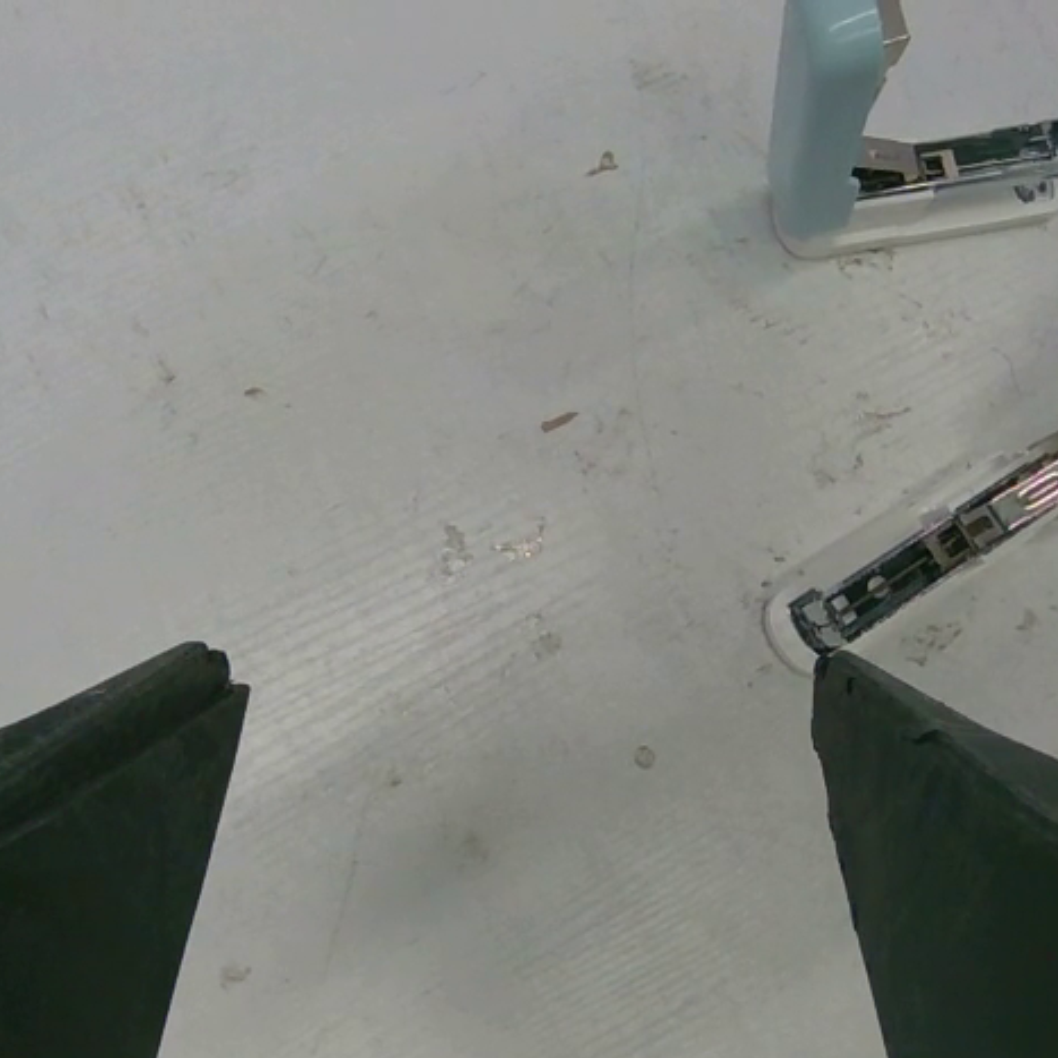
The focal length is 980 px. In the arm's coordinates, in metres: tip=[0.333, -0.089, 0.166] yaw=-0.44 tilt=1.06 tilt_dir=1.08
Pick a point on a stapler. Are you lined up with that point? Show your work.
Stapler: at (841, 205)
Going straight down, the gripper lands at: (489, 699)
Gap right in the picture ≈ 0.101 m
Gap up in the picture ≈ 0.147 m
Picture right, in the arm's axes = (cos(yaw), sin(yaw)) = (cos(-0.44), sin(-0.44)) = (0.905, -0.426)
Picture up, in the arm's axes = (-sin(yaw), cos(yaw)) = (0.426, 0.905)
Move = gap right × picture right + gap up × picture up = 0.101 × (0.905, -0.426) + 0.147 × (0.426, 0.905) = (0.154, 0.090) m
New position = tip + move = (0.333, -0.089) + (0.154, 0.090) = (0.487, 0.001) m
Length of the move = √(0.154² + 0.090²) = 0.178 m
Lined up (within 0.02 m)? 0.178 ≥ 0.02, so no
